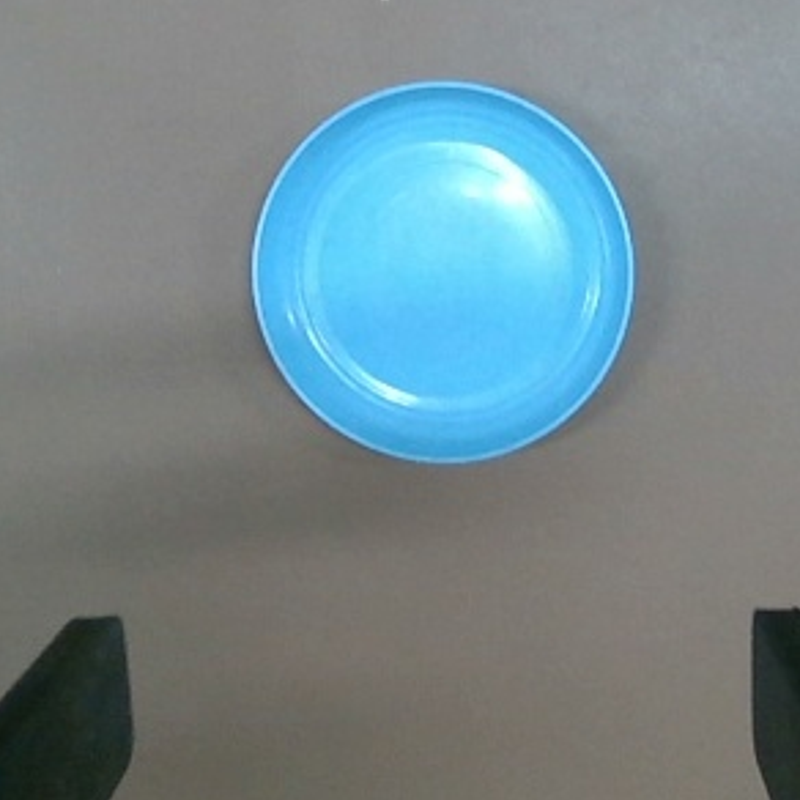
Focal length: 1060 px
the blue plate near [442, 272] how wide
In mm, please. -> It's about 197 mm across.
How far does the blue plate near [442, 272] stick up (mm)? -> It stands 20 mm high.
